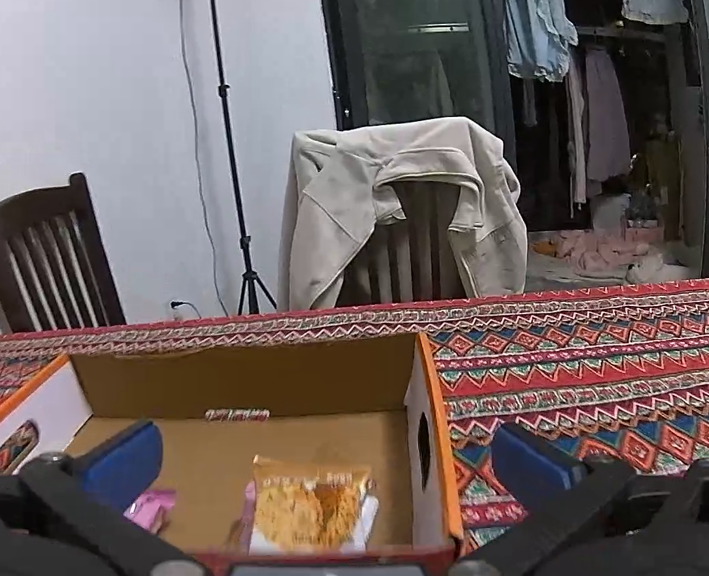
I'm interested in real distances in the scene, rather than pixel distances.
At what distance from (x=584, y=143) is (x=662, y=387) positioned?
2.925 meters

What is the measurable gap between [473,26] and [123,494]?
2109mm

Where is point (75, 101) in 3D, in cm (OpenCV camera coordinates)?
(-71.2, -49.0, 109.8)

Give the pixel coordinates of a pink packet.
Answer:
[149, 509]

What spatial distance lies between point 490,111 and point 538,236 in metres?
1.627

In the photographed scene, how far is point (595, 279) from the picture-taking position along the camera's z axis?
2788 millimetres

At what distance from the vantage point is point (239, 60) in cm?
168.2

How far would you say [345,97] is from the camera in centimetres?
185.9

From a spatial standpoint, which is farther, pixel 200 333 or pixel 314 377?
pixel 200 333

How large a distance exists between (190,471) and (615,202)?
374.1cm

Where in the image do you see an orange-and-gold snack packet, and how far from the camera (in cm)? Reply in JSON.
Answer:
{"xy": [310, 509], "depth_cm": 23.7}

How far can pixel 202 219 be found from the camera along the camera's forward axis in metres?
1.822

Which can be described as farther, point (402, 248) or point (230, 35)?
point (230, 35)

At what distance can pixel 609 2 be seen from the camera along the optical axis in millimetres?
2379

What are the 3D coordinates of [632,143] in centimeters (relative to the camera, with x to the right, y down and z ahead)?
(204.0, -106.6, 319.6)

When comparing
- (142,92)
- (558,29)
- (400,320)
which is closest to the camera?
(400,320)

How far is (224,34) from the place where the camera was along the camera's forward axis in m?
1.640

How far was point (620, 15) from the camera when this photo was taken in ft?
8.042

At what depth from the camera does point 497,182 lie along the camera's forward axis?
3.600 feet

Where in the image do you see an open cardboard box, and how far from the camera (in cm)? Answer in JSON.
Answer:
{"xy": [260, 379], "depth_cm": 41.5}
